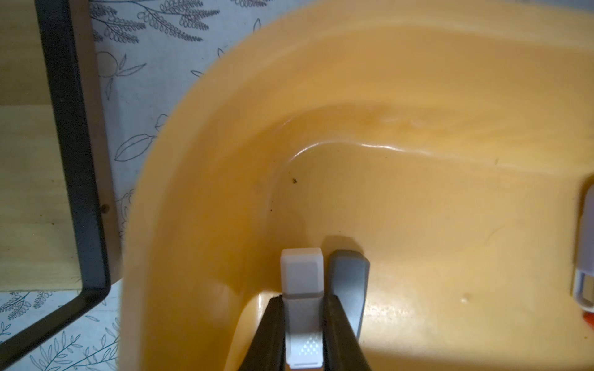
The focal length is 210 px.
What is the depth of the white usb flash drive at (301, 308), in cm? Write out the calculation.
True span ≈ 1.4 cm
Edge pixels: (284, 309), (321, 307)
Apparent span = √((321 − 284)² + (309 − 307)²) = 37 px
Depth = focal length × true span ÷ apparent span = 210 × 1.4 ÷ 37 = 7.9 cm
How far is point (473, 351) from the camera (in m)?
0.103
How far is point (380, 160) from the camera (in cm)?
9.0
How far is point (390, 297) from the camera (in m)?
0.099
